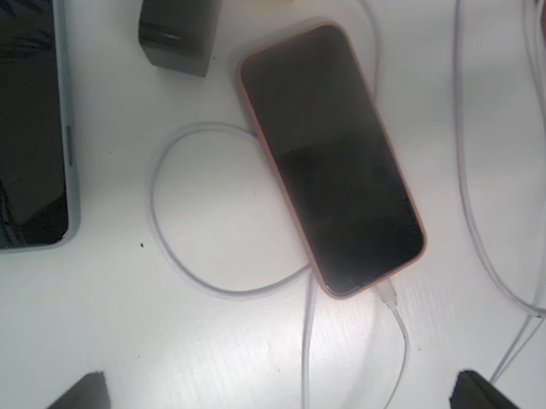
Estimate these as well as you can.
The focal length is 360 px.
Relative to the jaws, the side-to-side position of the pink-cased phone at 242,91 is two centimetres to the left.
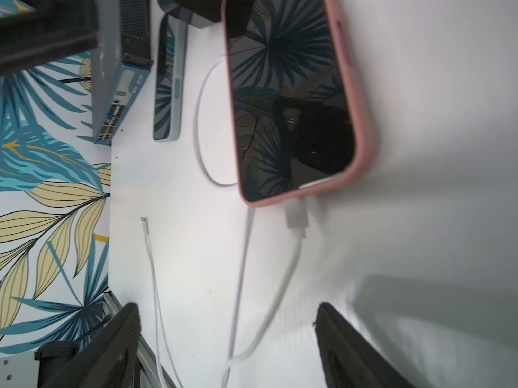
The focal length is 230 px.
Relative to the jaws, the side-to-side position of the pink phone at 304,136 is four centimetres to the right.
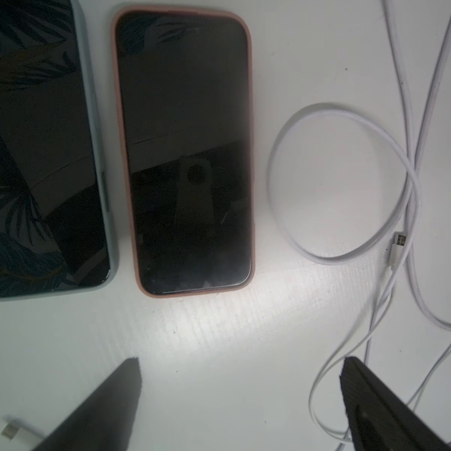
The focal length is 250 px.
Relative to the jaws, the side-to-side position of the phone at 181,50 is three centimetres to the left.
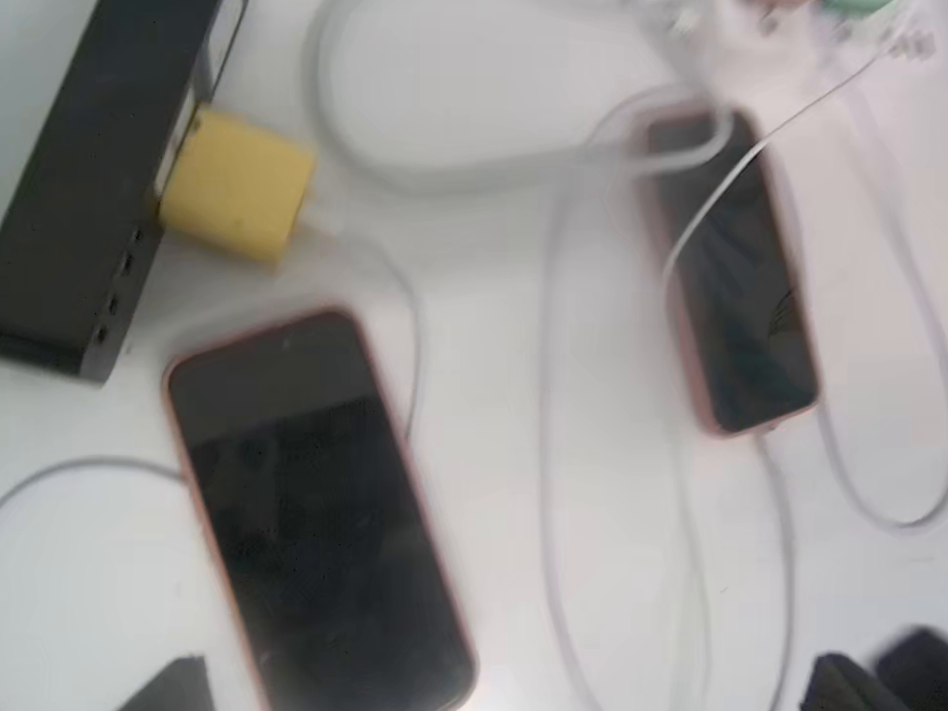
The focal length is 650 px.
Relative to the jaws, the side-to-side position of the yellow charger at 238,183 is nine centimetres to the left.
